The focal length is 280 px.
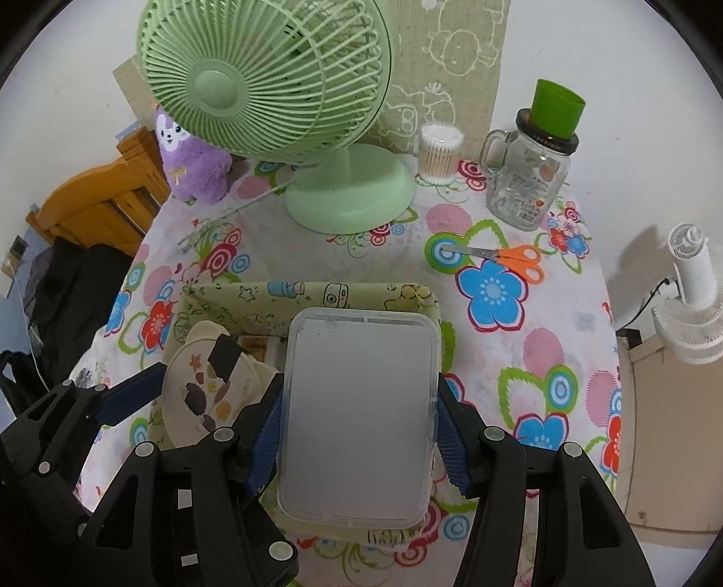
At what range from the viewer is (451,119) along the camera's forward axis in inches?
13.38

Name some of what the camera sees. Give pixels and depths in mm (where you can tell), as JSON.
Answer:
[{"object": "cloth bin", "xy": [311, 295], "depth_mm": 187}, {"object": "flat clear box", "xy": [358, 414]}]

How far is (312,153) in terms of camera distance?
228 millimetres

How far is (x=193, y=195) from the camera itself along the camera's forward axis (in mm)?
379

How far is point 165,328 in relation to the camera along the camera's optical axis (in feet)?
0.97

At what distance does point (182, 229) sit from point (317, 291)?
33.9 centimetres

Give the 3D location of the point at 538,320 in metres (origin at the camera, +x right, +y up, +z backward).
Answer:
(0.192, -0.027, -0.261)

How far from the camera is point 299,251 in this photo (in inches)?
12.92

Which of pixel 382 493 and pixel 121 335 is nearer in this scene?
pixel 382 493

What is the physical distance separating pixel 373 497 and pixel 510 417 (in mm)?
199

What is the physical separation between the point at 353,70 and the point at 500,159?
0.25 m

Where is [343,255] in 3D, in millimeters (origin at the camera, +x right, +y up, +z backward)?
(-21, 44, -319)

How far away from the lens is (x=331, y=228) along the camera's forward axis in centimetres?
33.3

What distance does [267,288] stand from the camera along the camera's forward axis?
190mm

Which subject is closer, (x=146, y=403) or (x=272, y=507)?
(x=146, y=403)

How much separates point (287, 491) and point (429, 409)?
63 millimetres

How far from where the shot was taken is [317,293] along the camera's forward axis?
18.6 centimetres
